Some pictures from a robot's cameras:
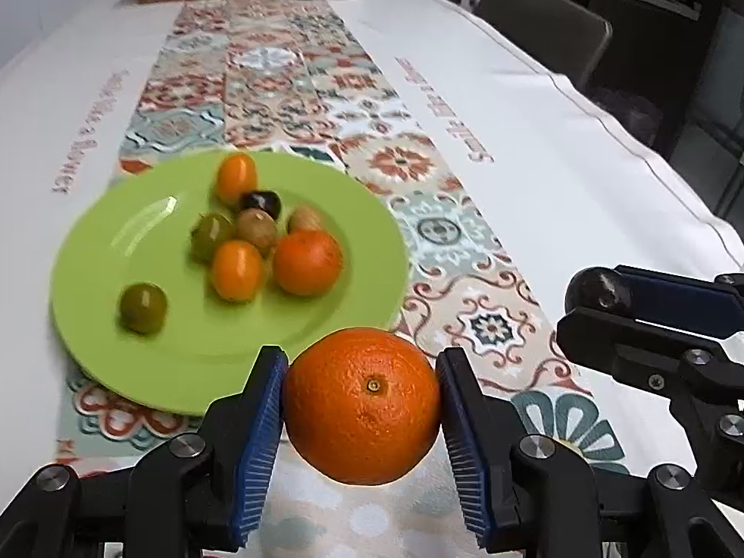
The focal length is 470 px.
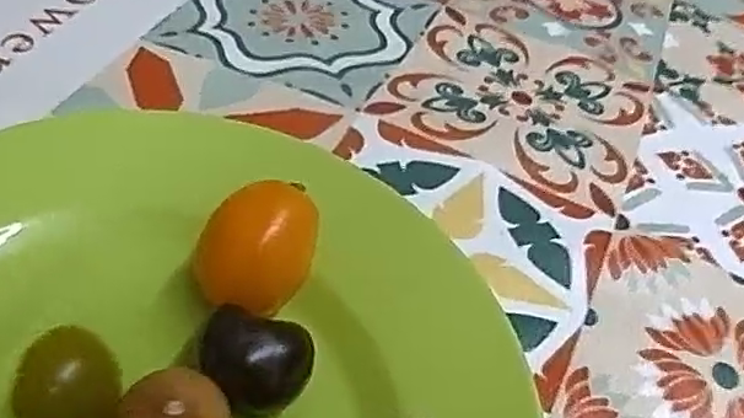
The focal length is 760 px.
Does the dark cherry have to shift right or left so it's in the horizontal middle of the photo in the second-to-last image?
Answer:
left
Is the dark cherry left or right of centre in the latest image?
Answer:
left
